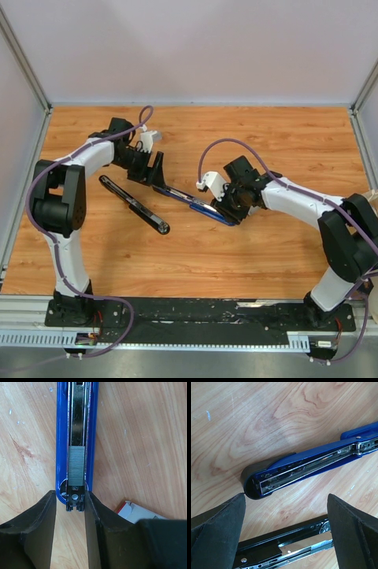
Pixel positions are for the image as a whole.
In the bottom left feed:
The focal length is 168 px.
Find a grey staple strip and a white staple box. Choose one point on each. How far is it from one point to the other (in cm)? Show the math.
Grey staple strip: at (77, 465), depth ~ 13.4 cm
White staple box: at (140, 512), depth ~ 17.9 cm
Gap in the image plane ~ 8.5 cm
Depth gap = 17.9 - 13.4 = 4.5 cm
Total distance = sqrt(gap in the image plane**2 + depth gap**2) = sqrt(8.5**2 + 4.5**2) = 9.6 cm
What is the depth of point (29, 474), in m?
0.168
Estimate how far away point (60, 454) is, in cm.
14.2
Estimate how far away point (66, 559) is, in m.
0.215
